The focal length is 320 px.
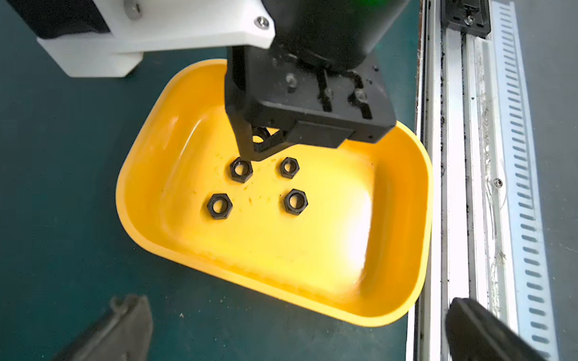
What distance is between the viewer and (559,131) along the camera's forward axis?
1.245ft

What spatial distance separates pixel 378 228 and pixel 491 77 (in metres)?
0.25

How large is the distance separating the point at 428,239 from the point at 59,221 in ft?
1.02

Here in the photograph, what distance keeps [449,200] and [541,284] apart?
0.11 metres

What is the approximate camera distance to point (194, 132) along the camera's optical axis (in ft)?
1.04

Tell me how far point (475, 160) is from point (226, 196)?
0.912 ft

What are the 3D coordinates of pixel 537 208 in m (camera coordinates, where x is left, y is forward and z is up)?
(-0.275, 0.347, -0.027)

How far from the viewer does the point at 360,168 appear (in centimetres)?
33.1

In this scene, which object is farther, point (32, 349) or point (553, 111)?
point (553, 111)

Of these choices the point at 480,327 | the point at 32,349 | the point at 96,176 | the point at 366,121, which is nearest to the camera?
the point at 480,327

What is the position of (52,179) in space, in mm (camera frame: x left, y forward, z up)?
(212, 294, 3)

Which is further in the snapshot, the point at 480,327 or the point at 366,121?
the point at 366,121

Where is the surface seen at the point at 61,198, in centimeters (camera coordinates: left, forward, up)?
(20.1, 29.1, -1.3)

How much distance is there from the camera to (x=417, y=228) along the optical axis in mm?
267

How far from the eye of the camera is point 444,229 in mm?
330

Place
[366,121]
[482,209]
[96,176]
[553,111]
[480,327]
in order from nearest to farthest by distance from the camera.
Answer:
[480,327] < [366,121] < [96,176] < [482,209] < [553,111]

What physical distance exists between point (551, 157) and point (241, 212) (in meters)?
0.37

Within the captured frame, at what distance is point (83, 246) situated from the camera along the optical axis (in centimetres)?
28.4

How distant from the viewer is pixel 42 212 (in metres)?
0.29

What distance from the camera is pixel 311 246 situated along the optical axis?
0.30m

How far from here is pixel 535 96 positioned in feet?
1.28

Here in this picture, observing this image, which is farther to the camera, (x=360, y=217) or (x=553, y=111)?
(x=553, y=111)

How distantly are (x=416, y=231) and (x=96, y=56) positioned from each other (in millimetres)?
248
